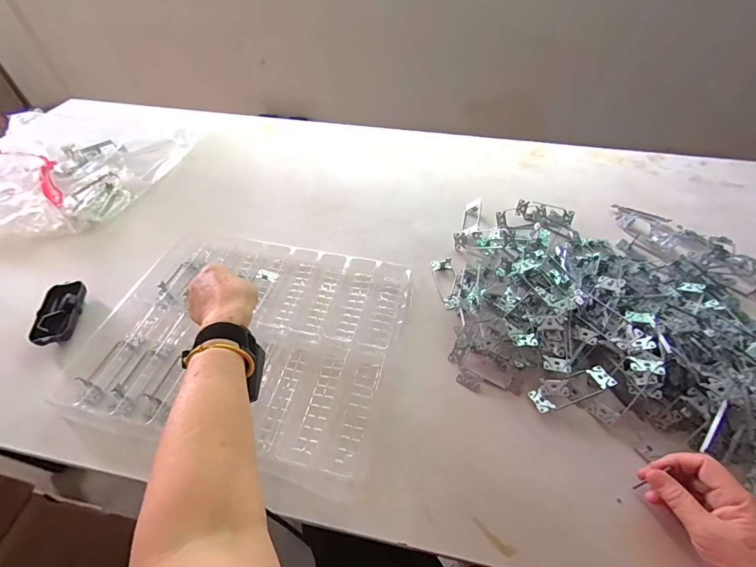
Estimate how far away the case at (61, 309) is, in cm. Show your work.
Edges: (72, 281), (45, 345)
Real size ≈ 11.1 cm
Size in pixels = √((72 - 45)² + (345 - 281)²) = 69 px
Focal length ≈ 350 px
Distance from the camera = focal length × real size / size in pixels = 350 × 11.1 / 69 = 56.3 cm
